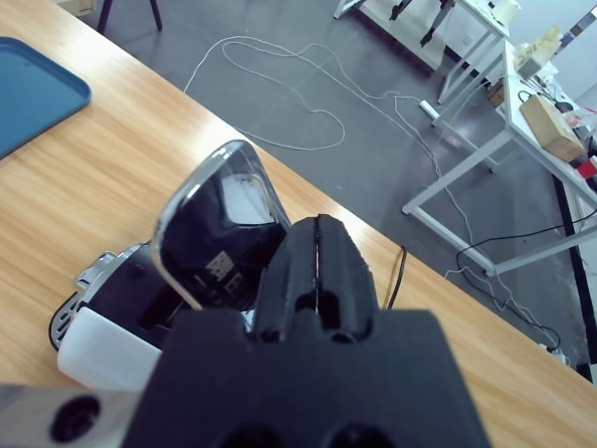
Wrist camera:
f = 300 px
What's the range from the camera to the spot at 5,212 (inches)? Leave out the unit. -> 13.0
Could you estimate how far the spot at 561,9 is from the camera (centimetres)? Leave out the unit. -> 284.9
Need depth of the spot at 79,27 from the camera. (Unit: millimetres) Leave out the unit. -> 510
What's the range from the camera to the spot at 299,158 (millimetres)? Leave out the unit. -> 1667
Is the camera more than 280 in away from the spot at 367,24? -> no
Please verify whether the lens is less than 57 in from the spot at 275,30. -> no
